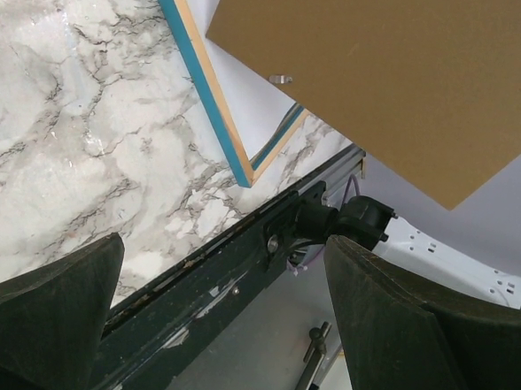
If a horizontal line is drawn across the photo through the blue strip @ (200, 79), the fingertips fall below it.
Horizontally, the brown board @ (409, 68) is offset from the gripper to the right.
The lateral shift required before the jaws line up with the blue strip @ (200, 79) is 3.4cm left.
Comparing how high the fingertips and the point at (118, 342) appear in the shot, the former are higher.
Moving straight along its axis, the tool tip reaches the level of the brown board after 18.3cm.
